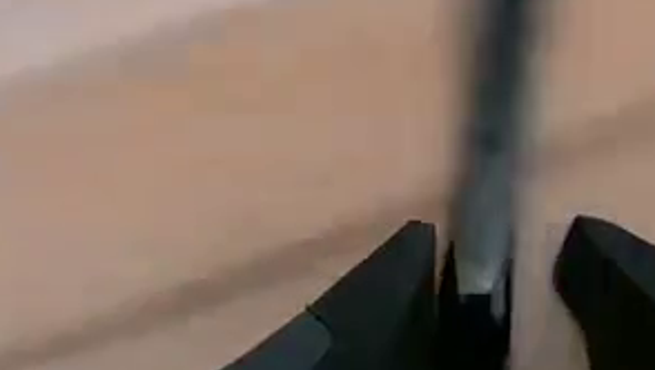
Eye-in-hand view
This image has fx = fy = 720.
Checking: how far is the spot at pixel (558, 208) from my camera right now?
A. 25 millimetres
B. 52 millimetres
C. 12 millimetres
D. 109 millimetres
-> D
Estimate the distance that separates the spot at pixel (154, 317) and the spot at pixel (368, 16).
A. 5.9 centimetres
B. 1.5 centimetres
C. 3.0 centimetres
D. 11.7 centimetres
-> A
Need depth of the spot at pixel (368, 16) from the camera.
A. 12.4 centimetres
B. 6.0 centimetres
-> A
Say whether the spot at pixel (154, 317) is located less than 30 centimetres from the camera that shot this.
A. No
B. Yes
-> B
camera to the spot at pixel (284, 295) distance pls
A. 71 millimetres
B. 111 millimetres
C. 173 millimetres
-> B
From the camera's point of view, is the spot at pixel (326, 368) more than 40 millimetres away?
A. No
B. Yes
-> B
